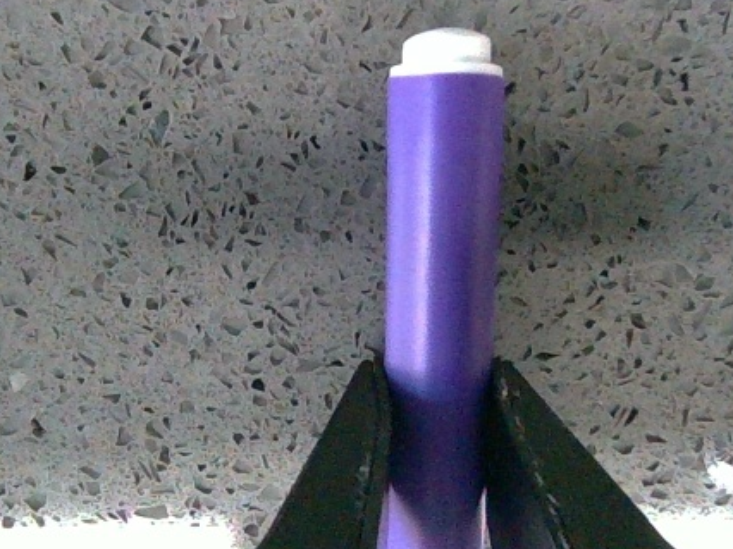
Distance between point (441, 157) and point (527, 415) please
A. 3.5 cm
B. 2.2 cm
A
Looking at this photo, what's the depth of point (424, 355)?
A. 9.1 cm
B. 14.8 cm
A
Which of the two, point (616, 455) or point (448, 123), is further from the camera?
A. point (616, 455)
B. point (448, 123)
A
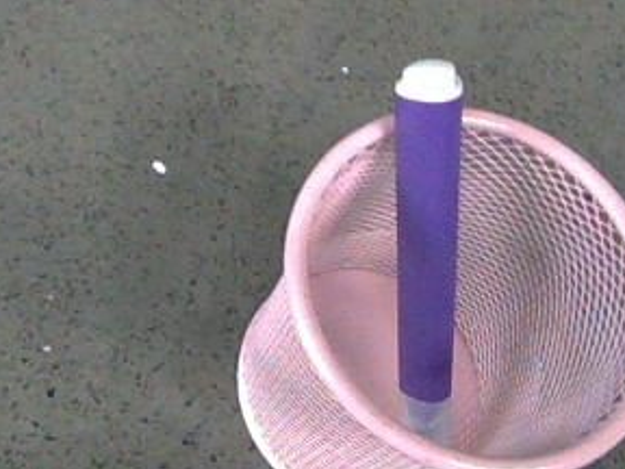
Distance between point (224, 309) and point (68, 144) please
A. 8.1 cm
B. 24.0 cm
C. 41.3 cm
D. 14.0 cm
A
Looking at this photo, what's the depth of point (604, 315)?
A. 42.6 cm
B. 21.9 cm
B
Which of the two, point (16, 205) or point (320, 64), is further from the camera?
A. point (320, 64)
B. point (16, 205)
A
